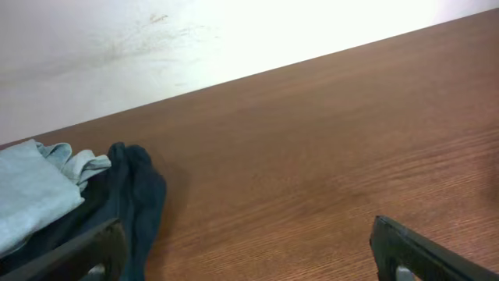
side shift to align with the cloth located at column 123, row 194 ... left 15.3 centimeters
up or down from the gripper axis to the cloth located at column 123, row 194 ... down
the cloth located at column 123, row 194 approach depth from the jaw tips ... 17.4 centimeters
